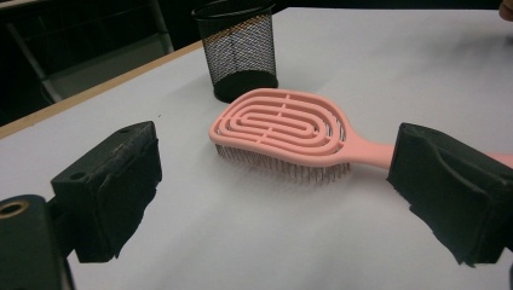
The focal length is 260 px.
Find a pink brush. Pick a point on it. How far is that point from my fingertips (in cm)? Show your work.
Where the fingertips would meet: pixel (280, 159), depth: about 11.2 cm
Pink brush: pixel (282, 129), depth: about 19.9 cm
Ahead = object depth - fingertip depth = 19.9 - 11.2 = 8.7 cm
Right of the fingertips: about 1.0 cm
Down from the fingertips: about -1.8 cm
Straight-line distance = sqrt(ahead^2 + right^2 + down^2) = sqrt(8.7^2 + 1.0^2 + (-1.8)^2) = 8.9 cm
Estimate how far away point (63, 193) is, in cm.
6.3
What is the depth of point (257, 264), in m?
0.151
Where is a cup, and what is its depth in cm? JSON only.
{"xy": [234, 21], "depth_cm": 25.6}
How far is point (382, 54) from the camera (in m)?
0.371
